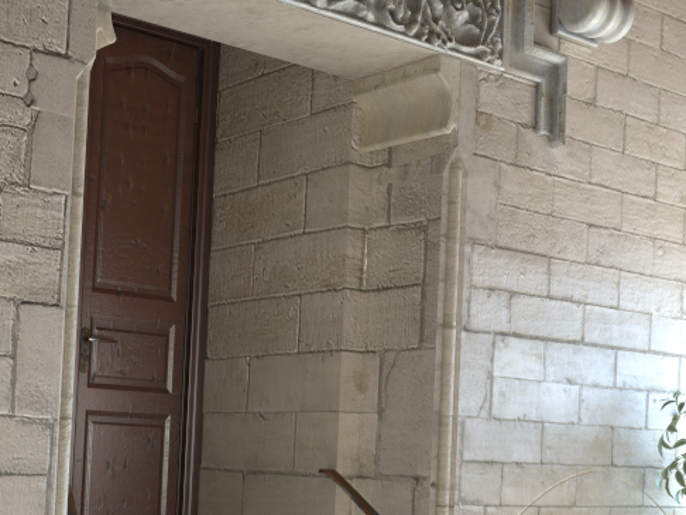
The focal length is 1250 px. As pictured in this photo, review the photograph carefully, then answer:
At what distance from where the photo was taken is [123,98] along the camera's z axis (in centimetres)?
455

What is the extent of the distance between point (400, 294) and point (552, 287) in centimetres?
52

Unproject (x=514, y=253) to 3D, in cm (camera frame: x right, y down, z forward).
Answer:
(54, -1, 406)

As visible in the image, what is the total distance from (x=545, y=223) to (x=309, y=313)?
2.70 ft

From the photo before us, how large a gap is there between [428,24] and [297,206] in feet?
2.67

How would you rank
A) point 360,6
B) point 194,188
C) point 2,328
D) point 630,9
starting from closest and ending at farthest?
point 2,328 → point 360,6 → point 630,9 → point 194,188

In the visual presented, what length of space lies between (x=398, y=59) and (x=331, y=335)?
2.93 ft

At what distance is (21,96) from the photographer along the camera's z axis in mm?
2957

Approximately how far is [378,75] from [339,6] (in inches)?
20.3

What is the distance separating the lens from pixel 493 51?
13.2 ft

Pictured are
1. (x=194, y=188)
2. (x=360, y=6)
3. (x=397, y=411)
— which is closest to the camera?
(x=360, y=6)

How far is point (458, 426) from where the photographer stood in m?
3.83

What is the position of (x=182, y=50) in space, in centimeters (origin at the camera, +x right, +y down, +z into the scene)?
(-60, -77, 474)

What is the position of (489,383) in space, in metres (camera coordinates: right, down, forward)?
(0.45, 0.39, 3.93)

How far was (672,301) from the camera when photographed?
460 cm

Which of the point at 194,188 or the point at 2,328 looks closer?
the point at 2,328

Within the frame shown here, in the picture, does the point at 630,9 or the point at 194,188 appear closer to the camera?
the point at 630,9

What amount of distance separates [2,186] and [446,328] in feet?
4.97

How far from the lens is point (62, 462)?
9.63ft

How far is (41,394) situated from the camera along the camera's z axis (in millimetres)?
2910

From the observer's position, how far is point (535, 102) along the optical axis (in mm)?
4184

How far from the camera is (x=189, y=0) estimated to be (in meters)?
3.51

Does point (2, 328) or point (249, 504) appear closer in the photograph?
point (2, 328)
